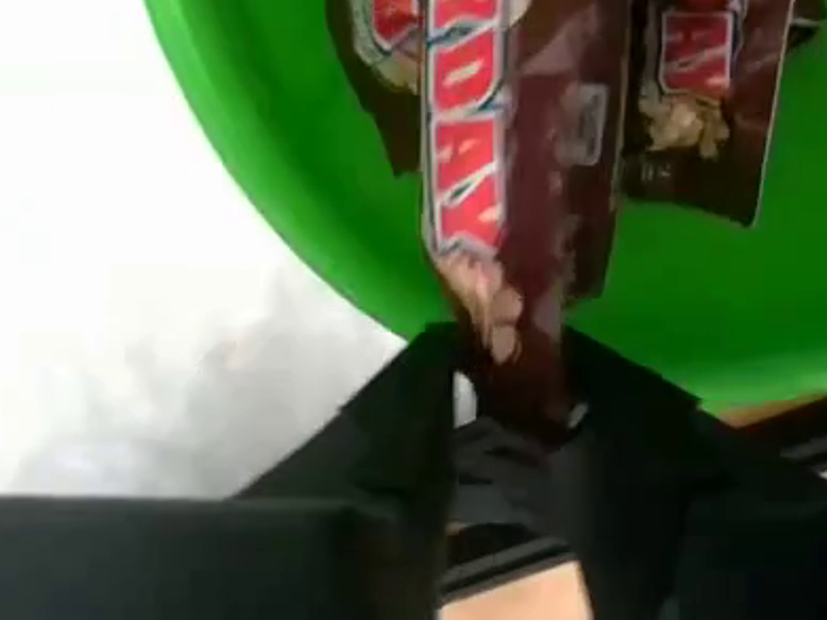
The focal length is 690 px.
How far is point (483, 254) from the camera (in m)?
0.081
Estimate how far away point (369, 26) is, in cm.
10.1
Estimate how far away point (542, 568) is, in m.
0.298
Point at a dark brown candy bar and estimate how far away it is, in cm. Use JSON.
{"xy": [525, 3], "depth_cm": 7.3}
